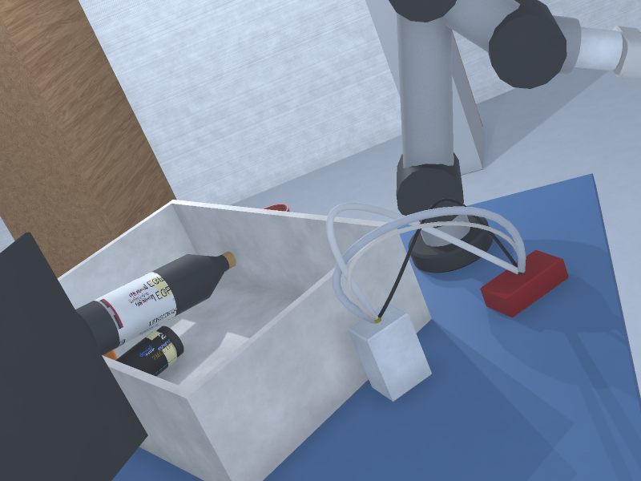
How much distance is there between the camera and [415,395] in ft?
4.002

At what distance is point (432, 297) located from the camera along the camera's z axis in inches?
55.94

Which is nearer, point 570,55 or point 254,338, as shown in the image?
point 254,338

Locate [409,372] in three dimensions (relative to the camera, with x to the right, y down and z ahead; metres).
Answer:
(0.120, 0.178, 1.226)

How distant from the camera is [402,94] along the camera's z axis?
1389 millimetres

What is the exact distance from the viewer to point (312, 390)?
4.022 ft

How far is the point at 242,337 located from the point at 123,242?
0.316 m

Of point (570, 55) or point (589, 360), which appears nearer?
point (589, 360)

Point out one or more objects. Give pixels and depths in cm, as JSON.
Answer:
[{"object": "bottle", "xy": [152, 299], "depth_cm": 152.5}]

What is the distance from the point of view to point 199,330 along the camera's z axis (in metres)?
1.610

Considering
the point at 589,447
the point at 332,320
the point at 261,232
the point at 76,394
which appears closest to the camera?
the point at 589,447

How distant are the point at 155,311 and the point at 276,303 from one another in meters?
0.209

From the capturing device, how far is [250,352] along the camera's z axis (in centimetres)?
115.1

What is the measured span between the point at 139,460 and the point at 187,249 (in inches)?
21.00

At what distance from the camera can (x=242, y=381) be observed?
3.763ft

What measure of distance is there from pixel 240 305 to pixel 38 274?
0.602m

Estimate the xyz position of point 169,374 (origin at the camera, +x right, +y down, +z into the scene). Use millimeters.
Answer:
(-251, 223, 1513)

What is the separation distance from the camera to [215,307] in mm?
1668
